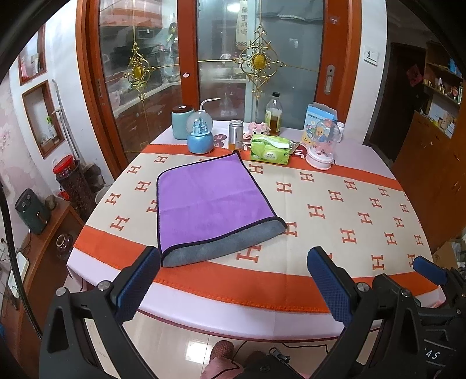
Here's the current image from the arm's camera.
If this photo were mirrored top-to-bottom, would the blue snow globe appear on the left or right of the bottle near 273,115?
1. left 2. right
1.
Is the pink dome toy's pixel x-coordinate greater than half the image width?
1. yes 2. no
1.
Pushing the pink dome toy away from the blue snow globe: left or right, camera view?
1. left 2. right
2.
